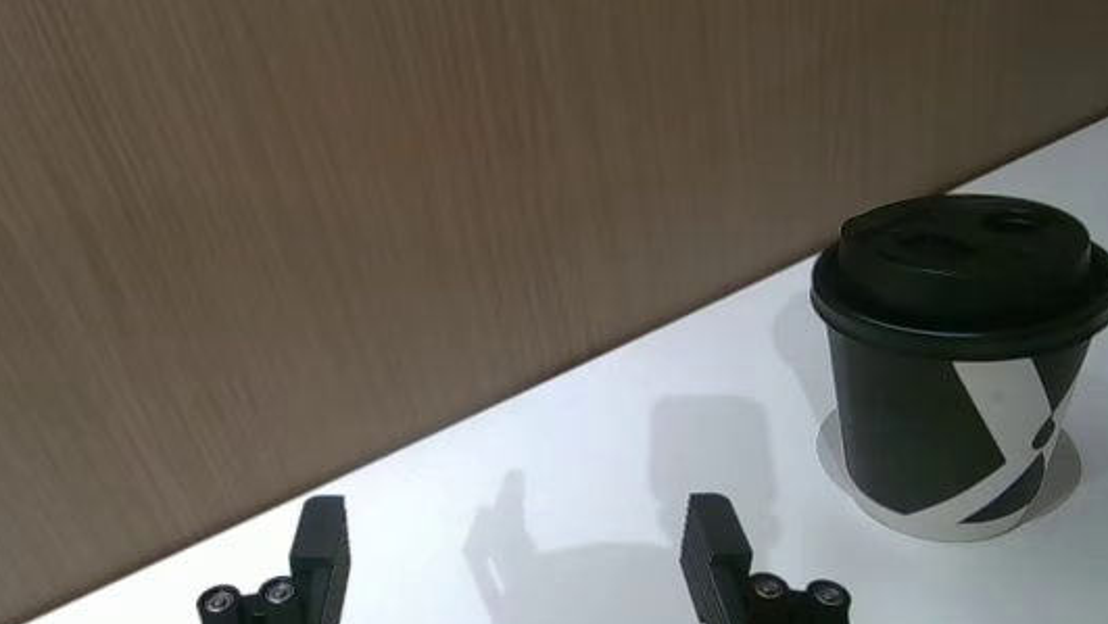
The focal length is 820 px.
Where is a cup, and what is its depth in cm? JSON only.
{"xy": [962, 305], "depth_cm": 24.1}
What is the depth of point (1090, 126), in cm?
58.3
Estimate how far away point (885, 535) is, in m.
0.30
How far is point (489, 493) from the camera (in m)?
0.37
